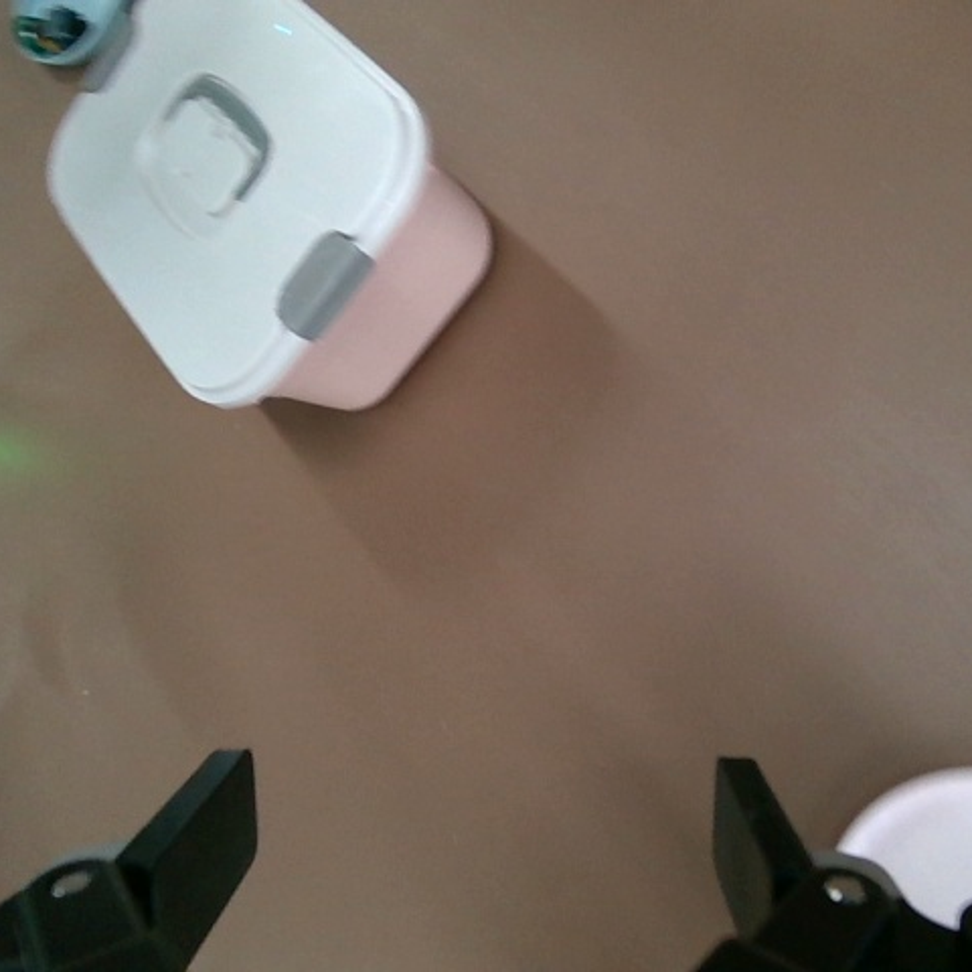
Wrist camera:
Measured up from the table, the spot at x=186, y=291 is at 154mm.
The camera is 500mm above the table.
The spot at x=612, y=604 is 0mm above the table.
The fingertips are 350mm off the table.
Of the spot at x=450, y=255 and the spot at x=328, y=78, the spot at x=450, y=255 is lower.
